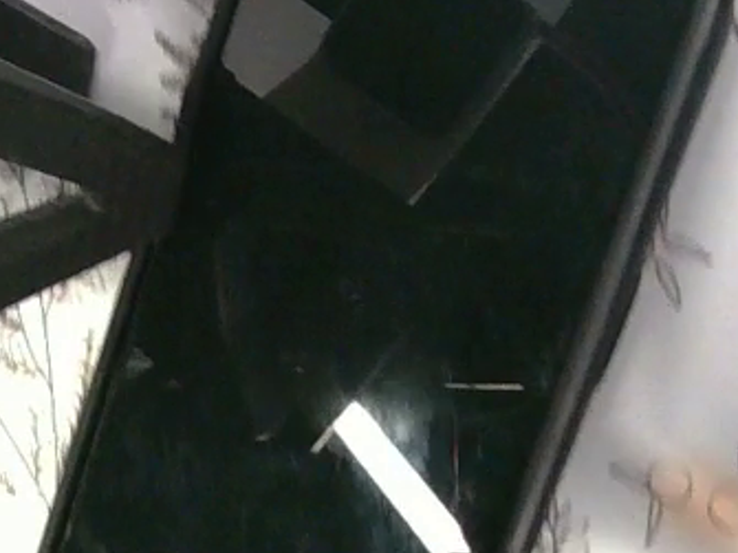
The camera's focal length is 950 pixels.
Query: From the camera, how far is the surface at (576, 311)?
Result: about 5.2 inches
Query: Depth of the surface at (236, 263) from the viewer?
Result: about 5.9 inches
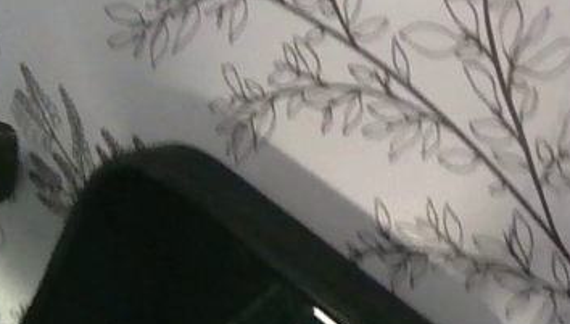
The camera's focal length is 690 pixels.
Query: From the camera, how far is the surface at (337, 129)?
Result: about 4.3 inches
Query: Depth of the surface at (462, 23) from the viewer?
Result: about 3.8 inches
